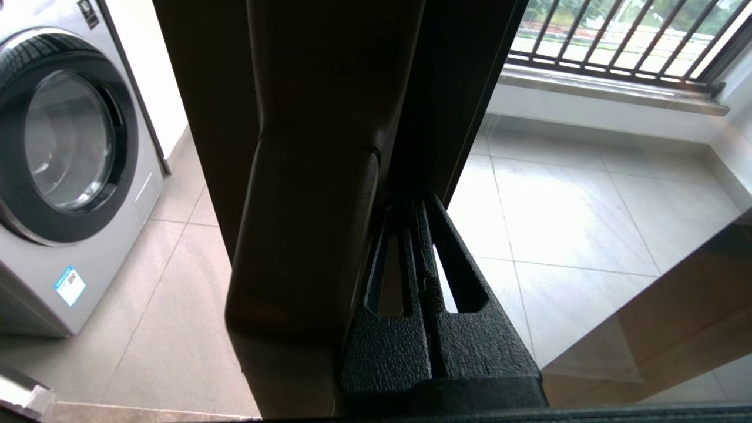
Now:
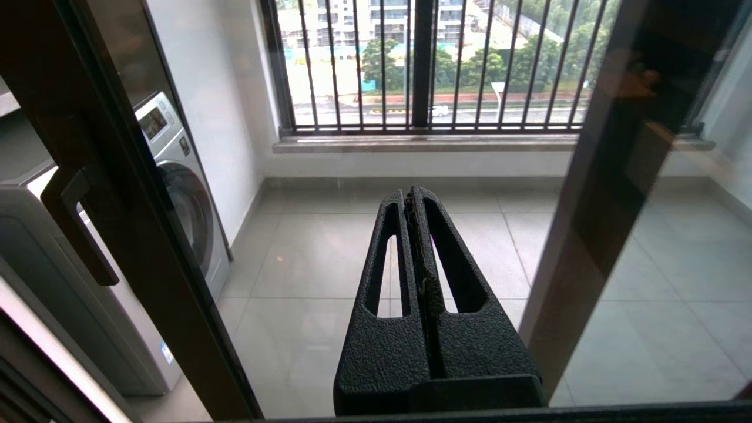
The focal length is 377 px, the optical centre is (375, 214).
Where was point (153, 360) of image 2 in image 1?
[44, 304]
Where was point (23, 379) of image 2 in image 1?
out of view
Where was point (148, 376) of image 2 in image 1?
[40, 319]
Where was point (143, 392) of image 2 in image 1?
[36, 334]
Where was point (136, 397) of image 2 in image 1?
[27, 338]
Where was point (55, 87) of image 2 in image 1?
out of view
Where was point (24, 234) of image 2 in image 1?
out of view
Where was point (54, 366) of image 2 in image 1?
out of view
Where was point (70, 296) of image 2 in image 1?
out of view
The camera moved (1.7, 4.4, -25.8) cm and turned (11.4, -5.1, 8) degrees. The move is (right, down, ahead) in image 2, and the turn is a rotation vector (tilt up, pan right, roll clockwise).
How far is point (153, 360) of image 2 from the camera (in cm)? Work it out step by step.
Same point in image 1: (44, 304)
Lens distortion: small
Corrected for the turn = (44, 304) rotated by (-11.4, 5.1, -8) degrees = (97, 423)
Shift in y = 423 - 360 = 63 px
Pixels from centre = 423 - 214 = 209 px
Depth = (focal length × move down - pixels from centre × move ahead) / shift = (377 × 4.4 - 209 × (-25.8)) / 63 = (1658.8 - (-5392.2)) / 63 = 7051 / 63 = 111.9 cm
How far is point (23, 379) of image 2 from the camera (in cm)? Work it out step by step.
Same point in image 1: out of view, so can't triangulate
Depth ≈ 70.8 cm
